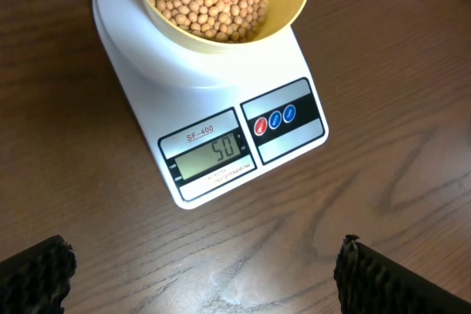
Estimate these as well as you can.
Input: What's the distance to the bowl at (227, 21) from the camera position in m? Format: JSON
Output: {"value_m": 0.196}
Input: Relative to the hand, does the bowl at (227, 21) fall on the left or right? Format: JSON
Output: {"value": "right"}
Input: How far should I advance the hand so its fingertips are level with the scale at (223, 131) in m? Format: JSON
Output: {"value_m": 0.144}
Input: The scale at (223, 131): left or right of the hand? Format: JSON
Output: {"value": "right"}
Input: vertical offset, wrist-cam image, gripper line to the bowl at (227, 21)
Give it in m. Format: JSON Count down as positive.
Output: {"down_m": -0.071}
